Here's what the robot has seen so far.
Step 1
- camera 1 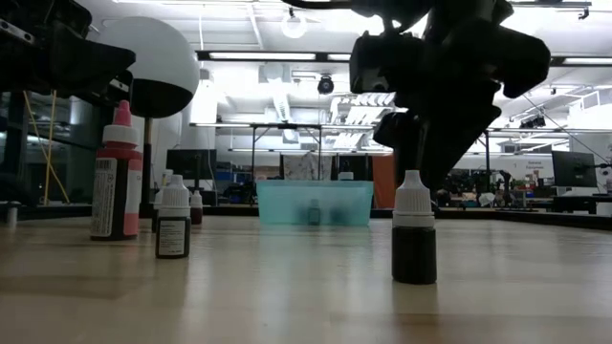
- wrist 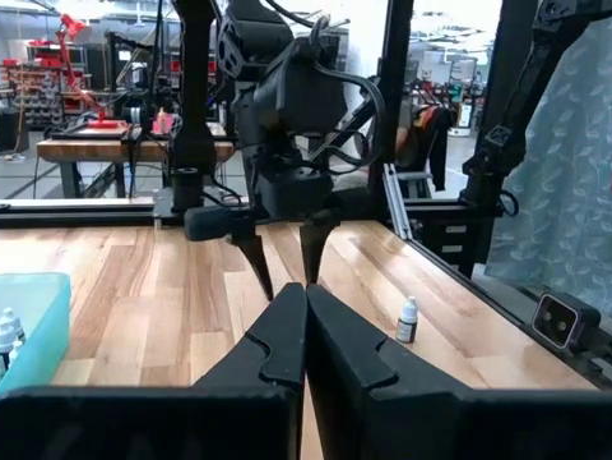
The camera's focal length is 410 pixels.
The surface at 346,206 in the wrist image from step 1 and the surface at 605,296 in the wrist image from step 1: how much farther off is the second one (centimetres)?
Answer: about 124.6 cm
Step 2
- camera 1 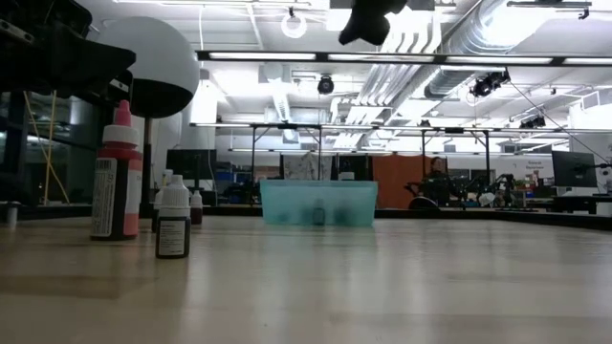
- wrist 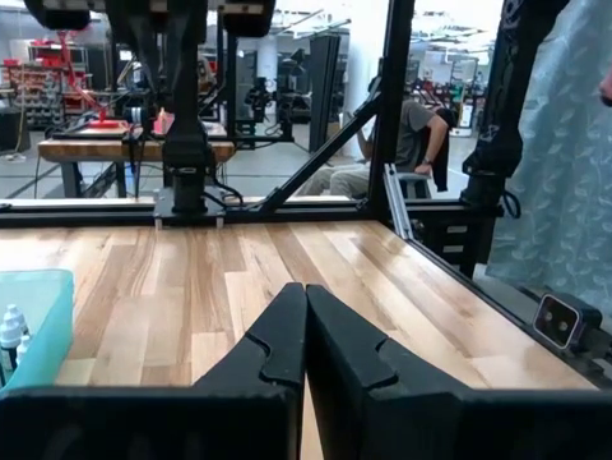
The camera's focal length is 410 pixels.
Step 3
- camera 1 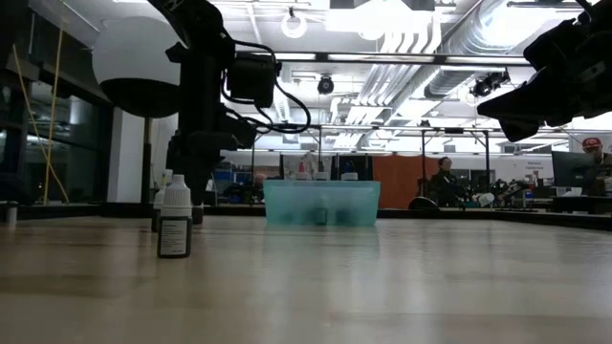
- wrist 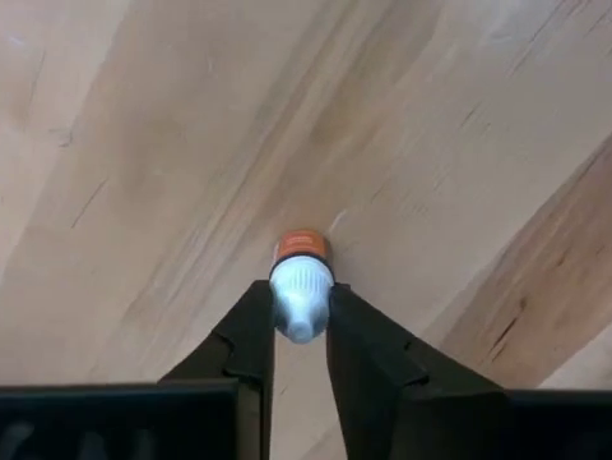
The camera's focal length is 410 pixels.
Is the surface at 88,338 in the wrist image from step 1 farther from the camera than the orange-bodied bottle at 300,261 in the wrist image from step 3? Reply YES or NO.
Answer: YES
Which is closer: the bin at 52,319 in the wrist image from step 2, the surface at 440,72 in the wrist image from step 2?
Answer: the bin at 52,319 in the wrist image from step 2
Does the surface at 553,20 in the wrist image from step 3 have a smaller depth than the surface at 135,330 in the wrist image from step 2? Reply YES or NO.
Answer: YES
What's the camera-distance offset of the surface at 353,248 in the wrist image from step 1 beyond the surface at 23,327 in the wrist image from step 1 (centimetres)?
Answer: about 30.0 cm
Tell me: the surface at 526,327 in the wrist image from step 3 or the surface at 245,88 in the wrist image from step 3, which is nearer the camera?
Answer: the surface at 245,88 in the wrist image from step 3
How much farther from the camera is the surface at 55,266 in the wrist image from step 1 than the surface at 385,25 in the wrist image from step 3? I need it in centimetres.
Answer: 43.4 cm
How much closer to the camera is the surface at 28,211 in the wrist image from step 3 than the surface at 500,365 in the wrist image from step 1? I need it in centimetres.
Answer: 27.4 cm
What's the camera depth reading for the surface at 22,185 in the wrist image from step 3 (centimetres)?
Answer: about 13.5 cm
